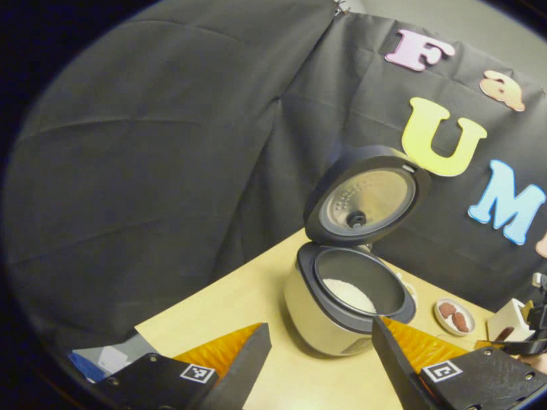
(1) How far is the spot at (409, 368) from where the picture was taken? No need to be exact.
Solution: About 5 centimetres.
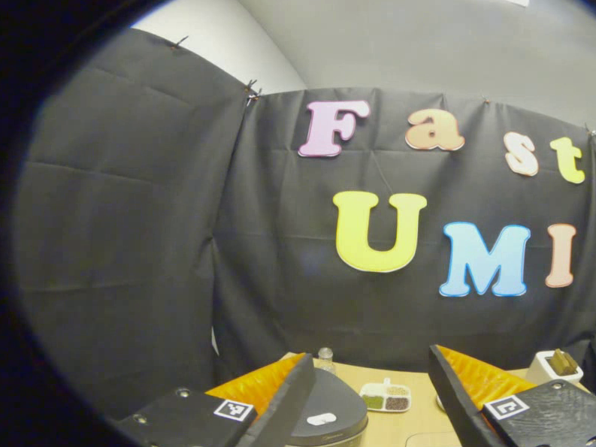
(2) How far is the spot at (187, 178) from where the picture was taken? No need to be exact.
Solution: About 99 centimetres.
